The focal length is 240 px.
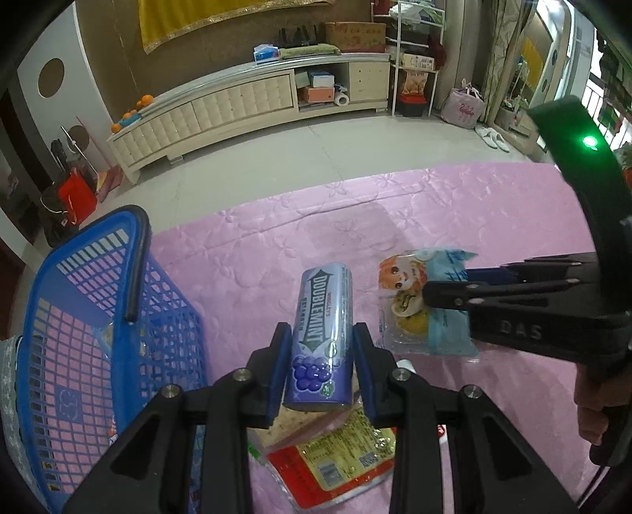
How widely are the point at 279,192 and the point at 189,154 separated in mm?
774

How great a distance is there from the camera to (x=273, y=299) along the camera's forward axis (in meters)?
0.23

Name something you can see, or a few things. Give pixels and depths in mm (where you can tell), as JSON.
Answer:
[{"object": "cream cabinet", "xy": [237, 107], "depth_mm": 1038}, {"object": "blue basket", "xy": [79, 336]}, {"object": "purple Doublemint gum tube", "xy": [322, 336], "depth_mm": 108}, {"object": "red snack pack", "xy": [336, 467], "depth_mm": 137}]

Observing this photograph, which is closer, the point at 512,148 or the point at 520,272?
the point at 520,272

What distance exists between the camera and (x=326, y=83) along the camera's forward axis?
42.10 inches

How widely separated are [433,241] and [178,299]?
0.26m

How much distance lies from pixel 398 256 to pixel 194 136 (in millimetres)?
1368

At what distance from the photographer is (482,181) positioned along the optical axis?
0.30 meters

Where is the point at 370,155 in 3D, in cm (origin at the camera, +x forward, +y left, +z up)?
(104.3, -23.8, 51.4)

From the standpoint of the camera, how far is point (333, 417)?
0.16m

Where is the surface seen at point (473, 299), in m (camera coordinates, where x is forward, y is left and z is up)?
(0.107, -0.080, -0.018)

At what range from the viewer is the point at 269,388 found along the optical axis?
7.6cm

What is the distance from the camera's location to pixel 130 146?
0.94 meters

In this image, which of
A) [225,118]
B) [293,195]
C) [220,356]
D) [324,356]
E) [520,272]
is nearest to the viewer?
[324,356]

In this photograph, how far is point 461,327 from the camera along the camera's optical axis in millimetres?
145

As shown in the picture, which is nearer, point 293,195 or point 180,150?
point 293,195

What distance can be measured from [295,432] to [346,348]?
0.10m

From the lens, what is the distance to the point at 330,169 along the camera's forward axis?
1.00 metres
